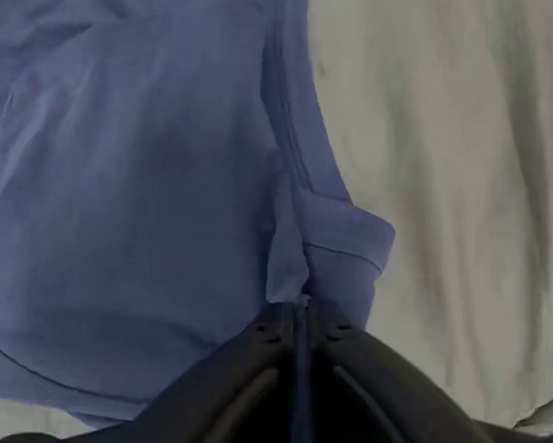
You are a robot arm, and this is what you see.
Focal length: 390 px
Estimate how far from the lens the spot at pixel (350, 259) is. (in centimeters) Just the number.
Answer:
15.2
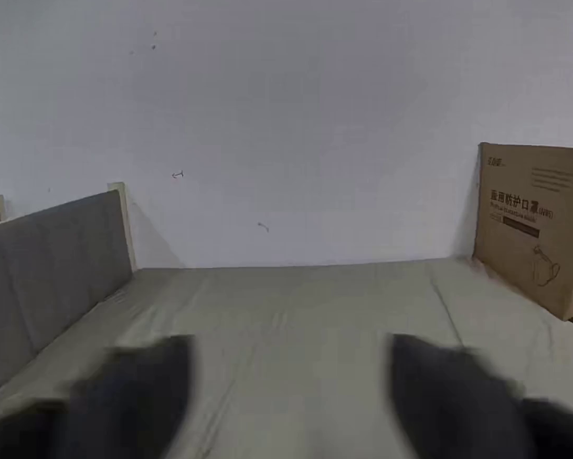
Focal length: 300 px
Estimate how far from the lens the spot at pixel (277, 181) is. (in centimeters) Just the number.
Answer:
112.2
